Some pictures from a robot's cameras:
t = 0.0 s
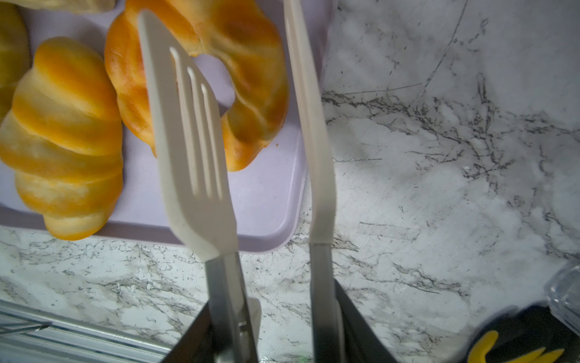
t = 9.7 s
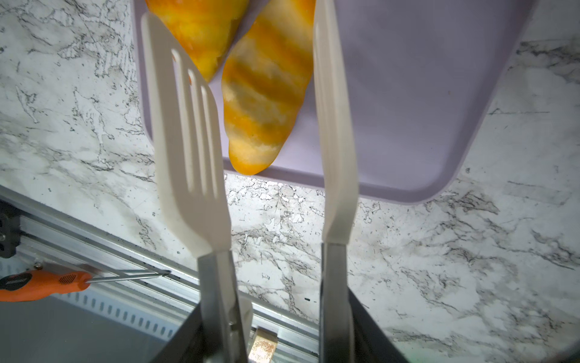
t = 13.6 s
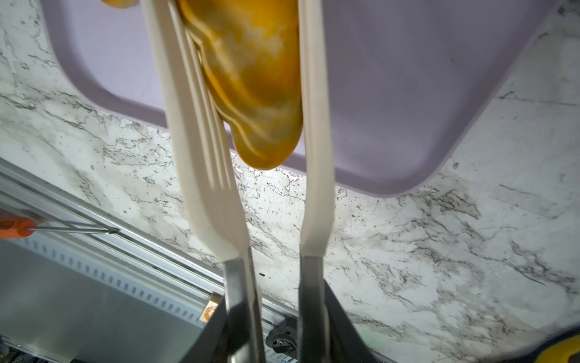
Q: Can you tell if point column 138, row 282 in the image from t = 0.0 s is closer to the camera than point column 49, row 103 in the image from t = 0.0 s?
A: Nope
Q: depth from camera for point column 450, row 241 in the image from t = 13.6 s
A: 181 mm
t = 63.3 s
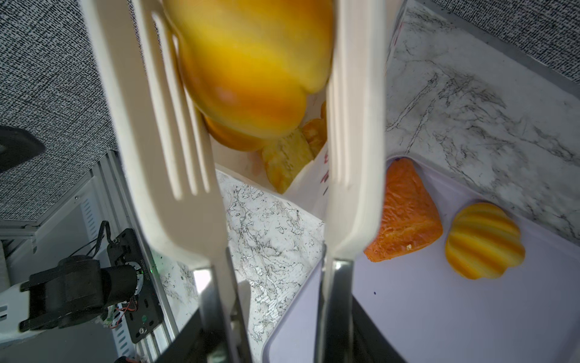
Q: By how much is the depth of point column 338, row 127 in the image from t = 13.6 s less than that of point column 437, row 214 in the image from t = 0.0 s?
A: 36 mm
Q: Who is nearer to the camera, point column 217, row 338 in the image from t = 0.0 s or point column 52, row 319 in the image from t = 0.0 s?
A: Point column 217, row 338 in the image from t = 0.0 s
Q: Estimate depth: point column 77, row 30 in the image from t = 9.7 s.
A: 166 mm
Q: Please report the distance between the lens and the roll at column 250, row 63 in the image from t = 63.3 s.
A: 66 mm
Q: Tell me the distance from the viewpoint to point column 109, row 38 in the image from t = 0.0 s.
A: 111 mm
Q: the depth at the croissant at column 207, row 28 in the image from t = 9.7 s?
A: 127 mm
